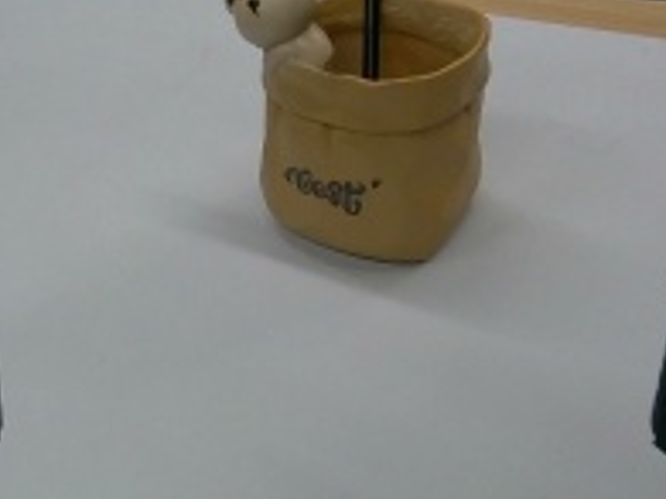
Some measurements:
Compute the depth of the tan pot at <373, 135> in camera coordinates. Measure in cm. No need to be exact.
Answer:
24 cm.
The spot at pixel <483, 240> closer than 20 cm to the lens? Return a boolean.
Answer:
False
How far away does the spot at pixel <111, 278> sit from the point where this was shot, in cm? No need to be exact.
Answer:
28 cm.
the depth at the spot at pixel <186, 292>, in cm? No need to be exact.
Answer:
28 cm.
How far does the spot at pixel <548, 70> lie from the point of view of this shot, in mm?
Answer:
385 mm.
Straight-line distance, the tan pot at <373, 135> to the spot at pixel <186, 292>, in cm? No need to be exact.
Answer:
9 cm.
